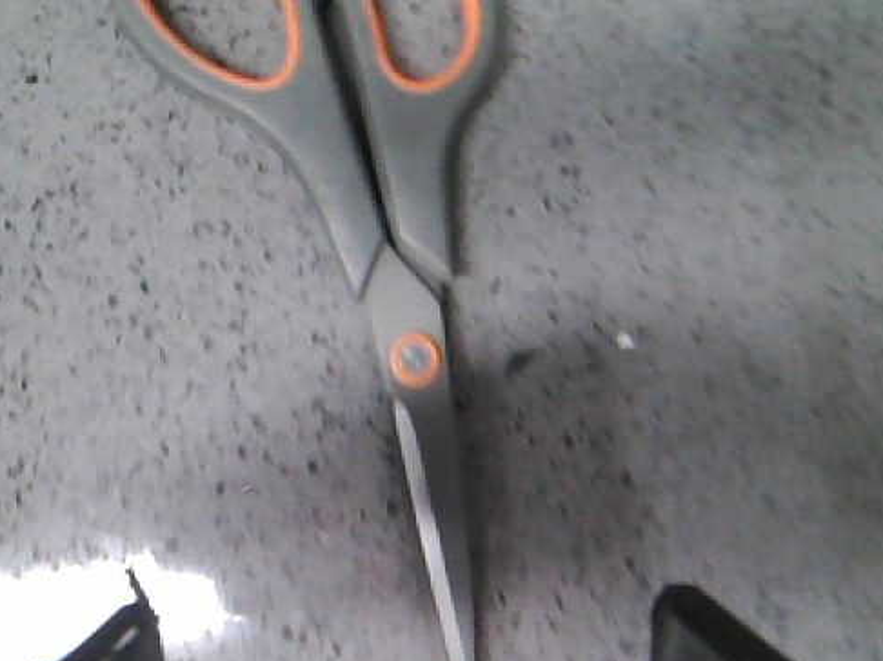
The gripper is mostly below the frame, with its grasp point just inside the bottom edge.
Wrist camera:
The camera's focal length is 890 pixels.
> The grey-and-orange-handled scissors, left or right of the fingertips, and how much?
4 millimetres to the left
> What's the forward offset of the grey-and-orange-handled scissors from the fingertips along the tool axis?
95 millimetres
